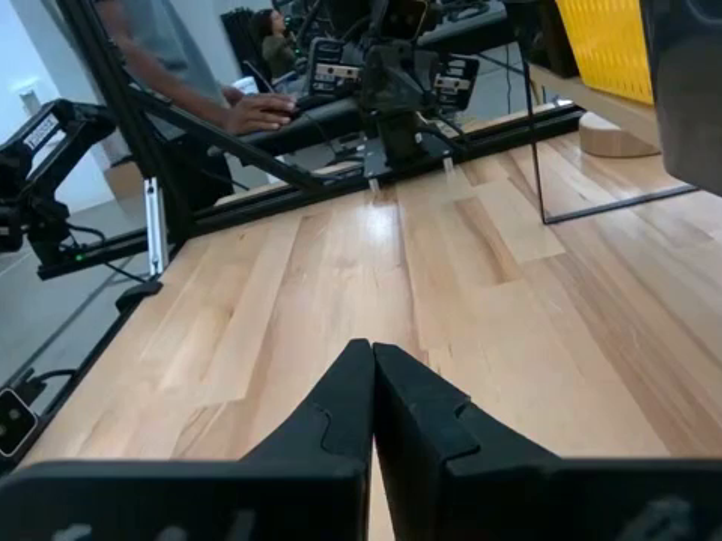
Could you estimate how far the point at column 491, row 229 is from the camera? Give it in cm. Leave out the unit.
Answer:
49.6
In the actual world, the point at column 491, row 229 is how far from the point at column 564, row 298? Give it in cm. Leave out the unit.
Answer:
14.4
Give me the range from the camera to the point at column 452, row 194. Give it in cm. Leave out the unit.
Answer:
60.5
Okay, the point at column 220, row 445 versus the point at column 491, row 426: which one's closer to the camera?
Answer:
point at column 491, row 426
What's the length of the vector from the point at column 83, row 123 to the point at column 452, row 194? Give it in cm. Leave out the unit.
Answer:
58.6
